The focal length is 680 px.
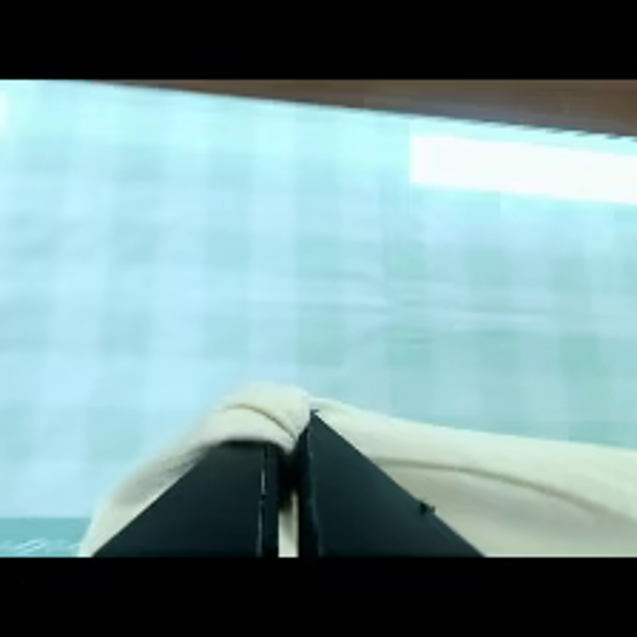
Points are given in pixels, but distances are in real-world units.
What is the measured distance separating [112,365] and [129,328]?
0.104ft

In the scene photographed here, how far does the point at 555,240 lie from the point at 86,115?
427 millimetres

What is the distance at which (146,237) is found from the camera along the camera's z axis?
1.806 feet

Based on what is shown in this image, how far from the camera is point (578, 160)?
0.655 meters

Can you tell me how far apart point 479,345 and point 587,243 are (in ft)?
0.514

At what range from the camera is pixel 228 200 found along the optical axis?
575 mm

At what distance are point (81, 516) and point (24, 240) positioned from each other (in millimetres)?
217

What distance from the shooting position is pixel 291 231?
1.897ft

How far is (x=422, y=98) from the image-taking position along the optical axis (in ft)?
2.110

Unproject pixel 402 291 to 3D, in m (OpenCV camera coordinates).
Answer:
(0.089, -0.032, 0.577)

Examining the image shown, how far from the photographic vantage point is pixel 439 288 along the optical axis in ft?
1.915

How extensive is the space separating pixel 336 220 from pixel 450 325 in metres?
0.132

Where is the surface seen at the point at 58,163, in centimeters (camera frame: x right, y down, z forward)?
(-19.5, -13.6, 55.8)

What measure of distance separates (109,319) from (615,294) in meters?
0.439

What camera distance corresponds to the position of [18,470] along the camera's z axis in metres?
0.475

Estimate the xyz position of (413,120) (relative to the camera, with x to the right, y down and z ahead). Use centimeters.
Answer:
(10.9, -19.5, 63.8)

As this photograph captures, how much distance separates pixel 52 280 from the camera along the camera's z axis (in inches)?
20.67

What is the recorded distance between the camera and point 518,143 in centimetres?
65.1
